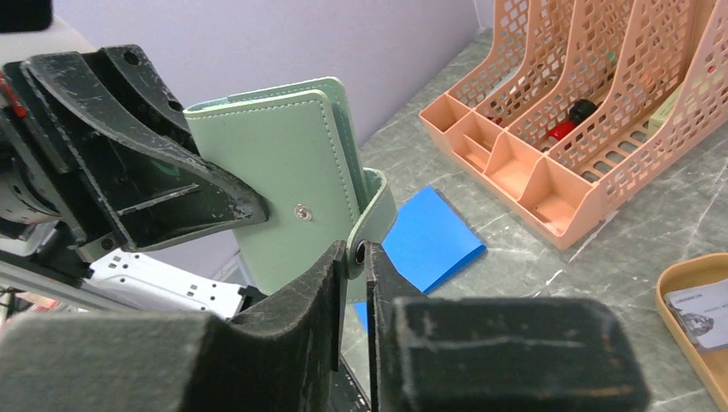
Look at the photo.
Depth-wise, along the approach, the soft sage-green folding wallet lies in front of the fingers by 3.9 cm.
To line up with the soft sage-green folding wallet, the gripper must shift left.
